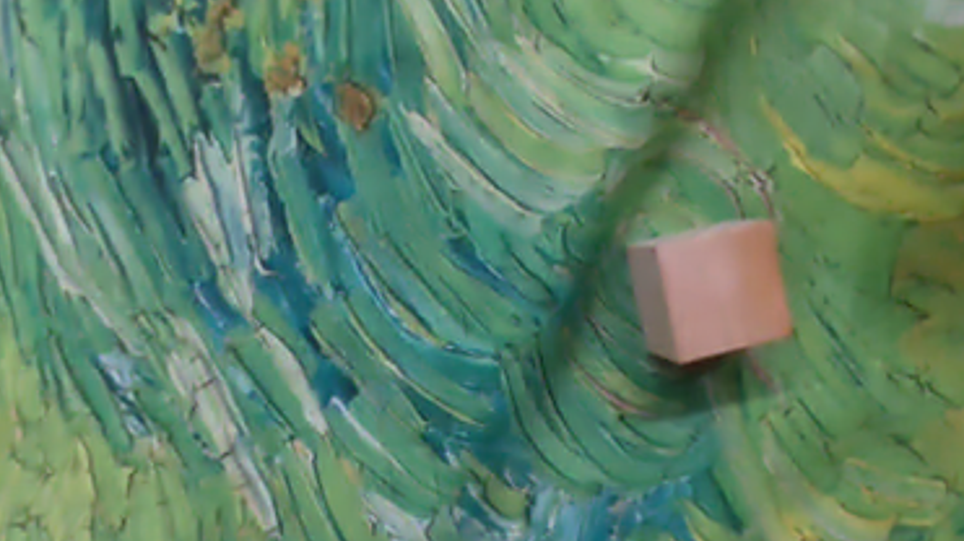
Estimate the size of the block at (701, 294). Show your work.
Actual span ~ 3.8 cm
Endpoints: (640, 309), (779, 276)
Apparent span = sqrt((779 - 640)**2 + (309 - 276)**2) = 143 px
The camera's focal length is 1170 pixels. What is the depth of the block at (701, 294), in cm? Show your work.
Distance from the camera = focal length * actual span / apparent span = 1170 * 3.8 / 143 = 31.1 cm
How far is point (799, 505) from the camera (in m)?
0.339
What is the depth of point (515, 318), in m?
0.322
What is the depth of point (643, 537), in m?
0.335
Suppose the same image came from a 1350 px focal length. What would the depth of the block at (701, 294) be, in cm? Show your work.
Distance from the camera = focal length * actual span / apparent span = 1350 * 3.8 / 143 = 35.9 cm
